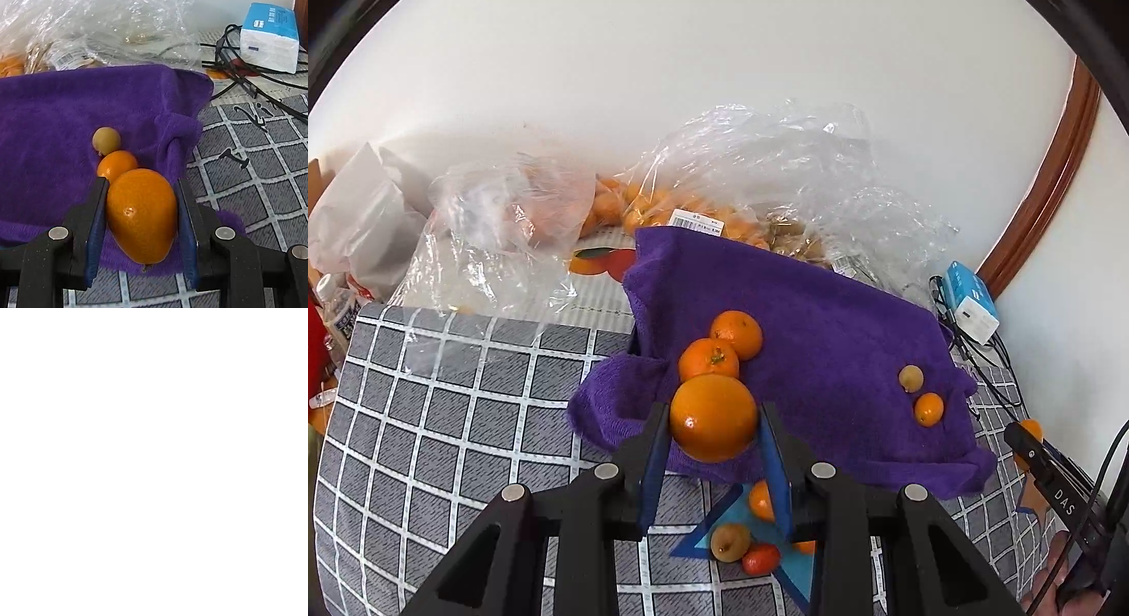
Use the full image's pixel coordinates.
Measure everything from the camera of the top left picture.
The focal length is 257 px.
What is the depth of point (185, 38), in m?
0.370
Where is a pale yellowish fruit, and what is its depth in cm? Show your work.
Location: (106, 139)
Edge pixels: (93, 146), (119, 134)
Span in the image = sqrt((119 - 93)^2 + (146 - 134)^2) = 29 px
Actual span ≈ 2.8 cm
Distance from the camera = focal length * actual span / span in the image = 257 * 2.8 / 29 = 24.8 cm
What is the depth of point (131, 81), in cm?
29.9
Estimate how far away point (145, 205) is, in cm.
9.5
